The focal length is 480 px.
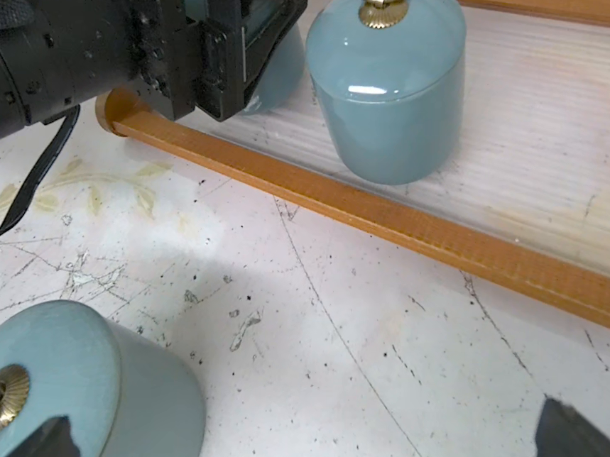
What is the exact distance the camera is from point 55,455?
0.309 ft

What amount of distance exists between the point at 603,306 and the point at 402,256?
0.10 meters

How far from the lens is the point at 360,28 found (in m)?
0.21

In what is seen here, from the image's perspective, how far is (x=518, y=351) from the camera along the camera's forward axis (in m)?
0.24

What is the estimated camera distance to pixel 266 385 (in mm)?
261

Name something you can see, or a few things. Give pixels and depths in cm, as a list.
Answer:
- lone canister (145, 399): 20.9 cm
- worktop (365, 311): 26.3 cm

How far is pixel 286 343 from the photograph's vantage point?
268 mm

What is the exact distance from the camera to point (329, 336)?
0.26 m

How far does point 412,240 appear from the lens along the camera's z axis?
0.24 metres

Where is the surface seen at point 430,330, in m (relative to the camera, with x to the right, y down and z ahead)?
(0.064, 0.047, 0.250)

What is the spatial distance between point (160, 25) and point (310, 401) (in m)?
0.18

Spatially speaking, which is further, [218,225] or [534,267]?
[218,225]

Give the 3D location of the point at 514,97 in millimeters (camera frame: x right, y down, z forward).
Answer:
(129, -76, 288)

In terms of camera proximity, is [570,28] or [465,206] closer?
[465,206]

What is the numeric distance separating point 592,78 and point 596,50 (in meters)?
0.02

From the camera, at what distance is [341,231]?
0.936ft

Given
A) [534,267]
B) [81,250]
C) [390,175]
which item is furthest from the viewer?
[81,250]

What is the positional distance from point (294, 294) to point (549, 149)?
6.46 inches
